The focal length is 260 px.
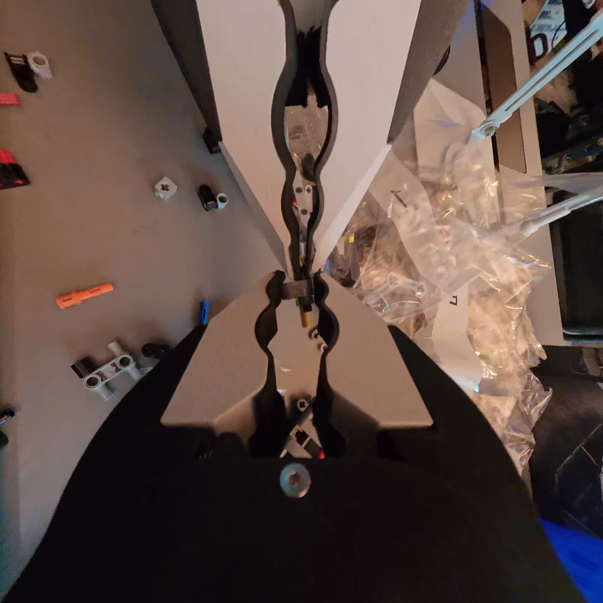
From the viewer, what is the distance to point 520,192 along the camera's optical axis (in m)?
0.371

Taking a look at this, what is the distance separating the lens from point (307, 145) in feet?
0.704

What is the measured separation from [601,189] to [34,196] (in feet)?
1.261

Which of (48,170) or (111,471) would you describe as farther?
(48,170)

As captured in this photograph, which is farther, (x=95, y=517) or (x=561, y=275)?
(x=561, y=275)

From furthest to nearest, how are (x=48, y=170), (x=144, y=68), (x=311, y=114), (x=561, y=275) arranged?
1. (x=561, y=275)
2. (x=311, y=114)
3. (x=144, y=68)
4. (x=48, y=170)

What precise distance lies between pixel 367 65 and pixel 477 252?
0.682ft

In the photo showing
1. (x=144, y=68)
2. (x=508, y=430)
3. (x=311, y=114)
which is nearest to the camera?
(x=144, y=68)

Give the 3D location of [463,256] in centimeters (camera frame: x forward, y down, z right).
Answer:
(22.8, -3.9, 14.0)

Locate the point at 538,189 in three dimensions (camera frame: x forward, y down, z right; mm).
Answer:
(388, -165, 349)

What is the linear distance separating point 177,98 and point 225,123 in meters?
0.124

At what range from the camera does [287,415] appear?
190mm

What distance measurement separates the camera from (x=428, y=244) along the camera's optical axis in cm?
21.9

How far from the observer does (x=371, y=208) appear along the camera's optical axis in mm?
228

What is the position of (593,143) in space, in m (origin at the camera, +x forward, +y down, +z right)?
(1.357, -0.813, 1.503)

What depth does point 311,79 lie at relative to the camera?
10.4 cm

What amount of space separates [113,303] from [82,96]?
11.7cm

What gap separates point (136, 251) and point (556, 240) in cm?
138.2

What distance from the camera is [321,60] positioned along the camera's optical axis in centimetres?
7.8

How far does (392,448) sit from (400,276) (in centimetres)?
18.4

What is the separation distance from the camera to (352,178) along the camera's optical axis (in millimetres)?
97

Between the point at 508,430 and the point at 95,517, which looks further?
the point at 508,430

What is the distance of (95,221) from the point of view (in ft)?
0.471
